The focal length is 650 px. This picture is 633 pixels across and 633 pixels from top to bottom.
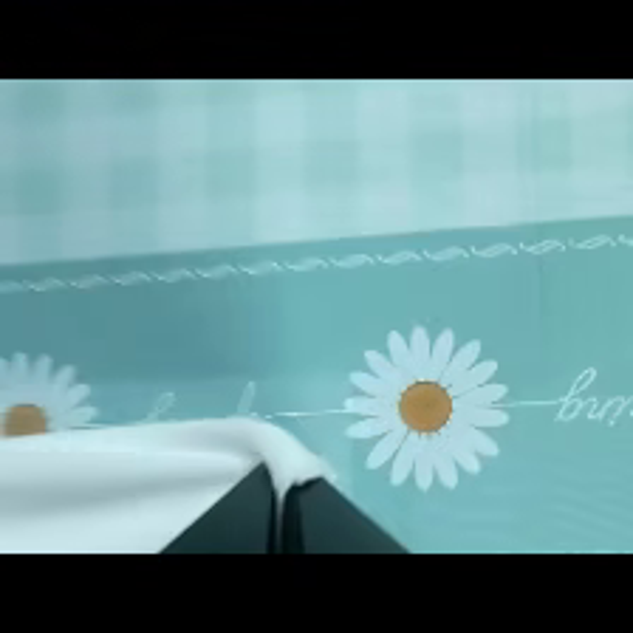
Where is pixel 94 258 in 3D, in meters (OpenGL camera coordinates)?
(-0.144, 0.075, -0.519)

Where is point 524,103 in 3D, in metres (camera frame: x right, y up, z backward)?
(0.187, 0.186, -0.487)

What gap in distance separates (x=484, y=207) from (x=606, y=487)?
0.225 m

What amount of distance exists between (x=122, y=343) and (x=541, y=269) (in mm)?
325

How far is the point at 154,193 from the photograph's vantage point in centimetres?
51.6

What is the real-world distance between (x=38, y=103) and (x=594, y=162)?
435 mm

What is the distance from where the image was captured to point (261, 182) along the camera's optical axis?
0.507 metres

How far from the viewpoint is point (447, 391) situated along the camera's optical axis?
48.6cm

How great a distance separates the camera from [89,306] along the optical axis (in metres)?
0.518

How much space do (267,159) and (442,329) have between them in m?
0.189

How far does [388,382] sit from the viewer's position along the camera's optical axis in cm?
49.0

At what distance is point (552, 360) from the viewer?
0.481m

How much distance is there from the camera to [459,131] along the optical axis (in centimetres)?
49.2

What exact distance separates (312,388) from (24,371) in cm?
23.2

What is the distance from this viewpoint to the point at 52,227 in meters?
0.522

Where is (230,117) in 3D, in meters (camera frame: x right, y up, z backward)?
(-0.035, 0.185, -0.512)

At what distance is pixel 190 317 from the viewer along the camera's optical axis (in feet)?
1.669

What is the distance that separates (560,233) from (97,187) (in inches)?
14.13
